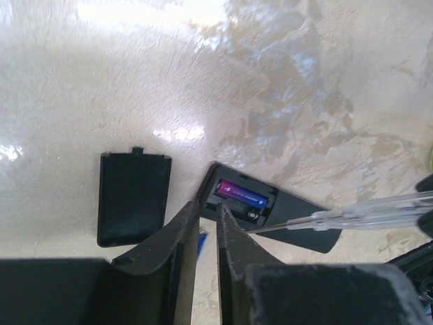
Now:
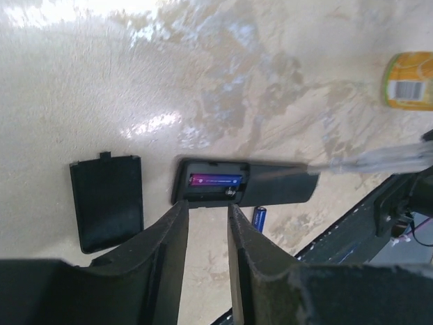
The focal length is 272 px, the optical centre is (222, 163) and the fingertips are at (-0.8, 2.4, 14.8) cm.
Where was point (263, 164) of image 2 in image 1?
[291, 195]
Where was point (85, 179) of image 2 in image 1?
[114, 170]
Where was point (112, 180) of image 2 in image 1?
[139, 177]
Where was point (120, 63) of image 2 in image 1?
[179, 65]
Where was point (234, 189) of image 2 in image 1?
[257, 212]
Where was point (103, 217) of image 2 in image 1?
[122, 212]
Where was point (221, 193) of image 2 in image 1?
[243, 214]
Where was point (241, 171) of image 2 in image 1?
[269, 194]
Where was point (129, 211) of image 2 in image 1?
[151, 211]
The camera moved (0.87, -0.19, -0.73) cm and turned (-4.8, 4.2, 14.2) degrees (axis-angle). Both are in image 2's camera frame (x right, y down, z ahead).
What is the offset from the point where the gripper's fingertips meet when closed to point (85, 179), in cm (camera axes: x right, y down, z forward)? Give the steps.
Same point in image 1: (114, 170)
Lens distortion: small
Corrected for the turn = (114, 170) rotated by (4.8, -4.2, -14.2) degrees = (93, 177)
Disparity in x = 93 − 85 = 8 px, too small to triangulate
Depth by eye ≈ 14.9 cm
Right of the camera = (x − centre x) × depth ÷ focal length = (85 − 222) × 14.9 ÷ 272 = -7.5 cm
Down from the camera = (y − centre y) × depth ÷ focal length = (179 − 163) × 14.9 ÷ 272 = 0.9 cm
Offset = (right, down, depth) − fingertips = (-7.5, 0.9, 14.9) − (-0.8, 2.4, 14.8) = (-6.7, -1.5, 0.1) cm
Would closing now pinch that exact spot? no
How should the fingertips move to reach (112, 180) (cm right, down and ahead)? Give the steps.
Same point in image 1: (139, 177)
Lens distortion: small
Corrected for the turn = (139, 177) rotated by (4.8, -4.2, -14.2) degrees = (121, 177)
Disparity in x = 121 − 112 = 9 px, too small to triangulate
Depth by eye ≈ 15.8 cm
Right of the camera = (x − centre x) × depth ÷ focal length = (112 − 222) × 15.8 ÷ 272 = -6.4 cm
Down from the camera = (y − centre y) × depth ÷ focal length = (180 − 163) × 15.8 ÷ 272 = 1.0 cm
Offset = (right, down, depth) − fingertips = (-6.4, 1.0, 15.8) − (-0.8, 2.4, 14.8) = (-5.6, -1.4, 1.0) cm
Would closing now pinch that exact spot? no
